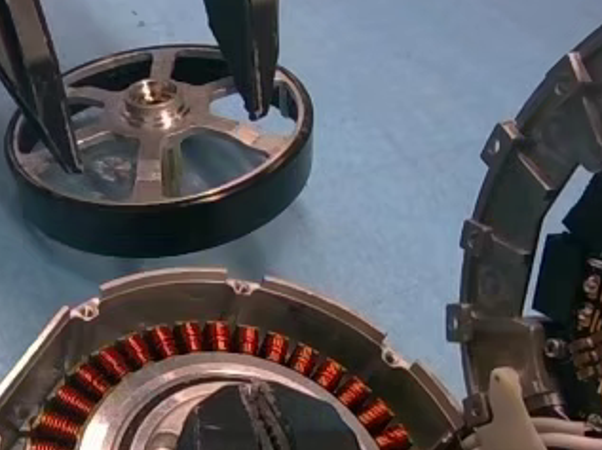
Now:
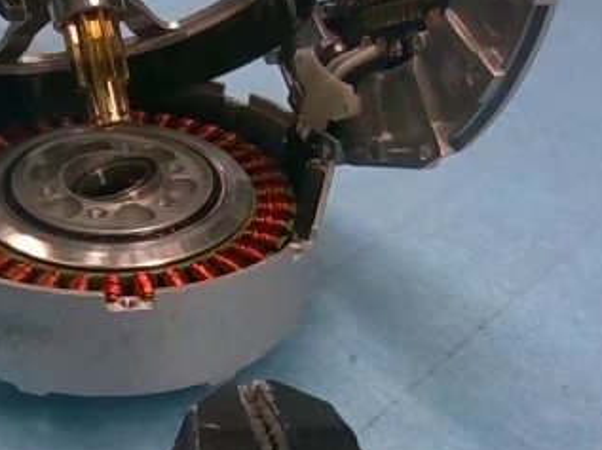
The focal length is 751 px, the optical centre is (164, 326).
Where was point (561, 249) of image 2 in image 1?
out of view
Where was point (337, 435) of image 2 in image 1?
on the gripper
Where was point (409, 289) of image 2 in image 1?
out of view
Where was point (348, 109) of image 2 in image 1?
out of view
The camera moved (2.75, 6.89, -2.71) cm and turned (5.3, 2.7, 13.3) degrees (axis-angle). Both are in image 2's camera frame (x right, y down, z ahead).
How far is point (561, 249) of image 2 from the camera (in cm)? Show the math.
Match in image 1: out of view, so can't triangulate
Depth by eye ≈ 20.3 cm
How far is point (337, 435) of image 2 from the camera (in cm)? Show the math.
Match in image 1: it moves with the camera, so can't triangulate
Depth by eye ≈ 8.2 cm
